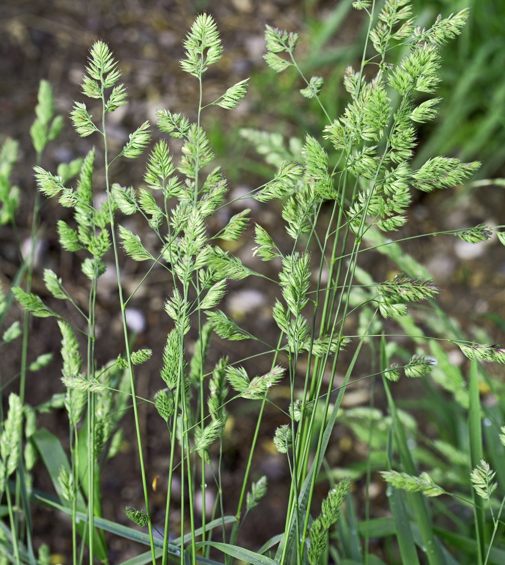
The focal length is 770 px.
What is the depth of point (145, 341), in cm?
67.2
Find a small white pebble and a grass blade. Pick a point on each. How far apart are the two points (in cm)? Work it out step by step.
Small white pebble: pixel (245, 301), depth ≈ 70.5 cm
Grass blade: pixel (54, 469), depth ≈ 43.9 cm
Difference in the image plane ≈ 14.0 cm
Depth difference = 70.5 − 43.9 = 26.6 cm
Straight-line distance = √(difference in the image plane² + depth difference²) = √(14.0² + 26.6²) = 30.1 cm
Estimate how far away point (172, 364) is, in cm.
34.1
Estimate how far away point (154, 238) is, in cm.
71.3
